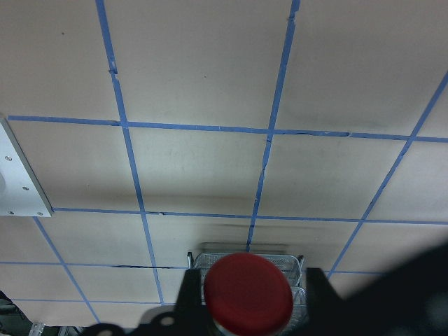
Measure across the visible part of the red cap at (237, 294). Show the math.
Real size: about 3.4 cm
Edges: (204, 294), (291, 294)
Apparent size = 291 - 204 = 87 px
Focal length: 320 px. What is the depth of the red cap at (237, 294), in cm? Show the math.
Depth = focal length * real size / apparent size = 320 * 3.4 / 87 = 12.5 cm
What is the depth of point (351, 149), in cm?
56.1
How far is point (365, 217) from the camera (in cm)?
70.1
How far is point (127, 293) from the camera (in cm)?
98.2
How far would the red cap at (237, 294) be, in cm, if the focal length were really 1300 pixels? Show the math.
Depth = focal length * real size / apparent size = 1300 * 3.4 / 87 = 50.8 cm
